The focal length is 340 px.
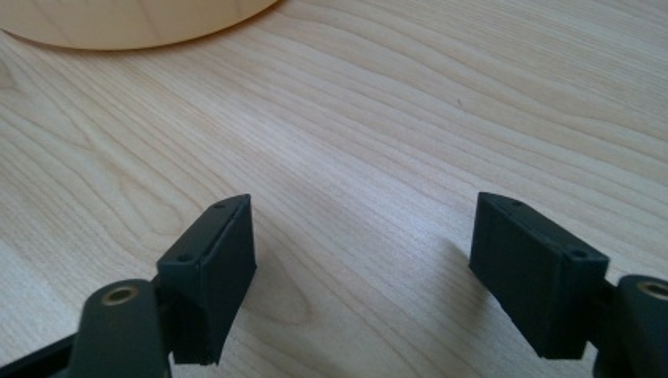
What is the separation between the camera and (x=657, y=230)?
11.6cm

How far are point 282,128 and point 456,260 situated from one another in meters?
0.081

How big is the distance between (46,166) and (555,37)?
9.08 inches

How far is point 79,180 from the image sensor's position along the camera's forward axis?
12.3cm

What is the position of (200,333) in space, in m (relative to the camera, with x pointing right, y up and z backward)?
(-0.025, -0.028, -0.066)

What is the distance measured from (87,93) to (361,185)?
4.84 inches

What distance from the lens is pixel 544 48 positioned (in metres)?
0.164

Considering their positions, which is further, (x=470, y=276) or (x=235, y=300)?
(x=470, y=276)

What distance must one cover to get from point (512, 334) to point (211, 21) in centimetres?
17.1

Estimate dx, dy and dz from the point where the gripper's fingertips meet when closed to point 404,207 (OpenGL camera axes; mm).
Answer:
(16, 2, -7)

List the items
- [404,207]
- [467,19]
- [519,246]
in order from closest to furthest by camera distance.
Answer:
[519,246]
[404,207]
[467,19]

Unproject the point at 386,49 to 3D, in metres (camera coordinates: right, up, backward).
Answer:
(0.026, 0.066, -0.161)

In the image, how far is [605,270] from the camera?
0.204 ft

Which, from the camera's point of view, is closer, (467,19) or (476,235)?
(476,235)

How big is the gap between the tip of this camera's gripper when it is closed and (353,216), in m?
0.005

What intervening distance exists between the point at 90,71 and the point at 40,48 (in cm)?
3.2

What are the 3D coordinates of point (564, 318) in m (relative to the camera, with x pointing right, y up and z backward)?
(0.045, -0.025, -0.065)

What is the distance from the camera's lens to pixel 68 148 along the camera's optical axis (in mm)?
130

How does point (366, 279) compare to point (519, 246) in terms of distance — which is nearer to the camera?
point (519, 246)

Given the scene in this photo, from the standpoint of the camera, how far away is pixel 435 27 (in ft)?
0.558

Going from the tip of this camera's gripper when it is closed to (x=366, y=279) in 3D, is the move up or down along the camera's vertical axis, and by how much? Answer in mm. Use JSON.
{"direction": "down", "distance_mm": 20}

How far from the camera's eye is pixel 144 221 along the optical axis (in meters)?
0.115

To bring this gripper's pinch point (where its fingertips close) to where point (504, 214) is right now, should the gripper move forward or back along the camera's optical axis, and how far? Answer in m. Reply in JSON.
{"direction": "back", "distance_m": 0.033}

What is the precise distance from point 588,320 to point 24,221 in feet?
0.528

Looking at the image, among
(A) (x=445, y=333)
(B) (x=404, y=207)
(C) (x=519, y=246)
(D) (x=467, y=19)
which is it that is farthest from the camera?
(D) (x=467, y=19)

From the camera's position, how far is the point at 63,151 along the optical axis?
12.9 centimetres

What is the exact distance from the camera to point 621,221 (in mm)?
118
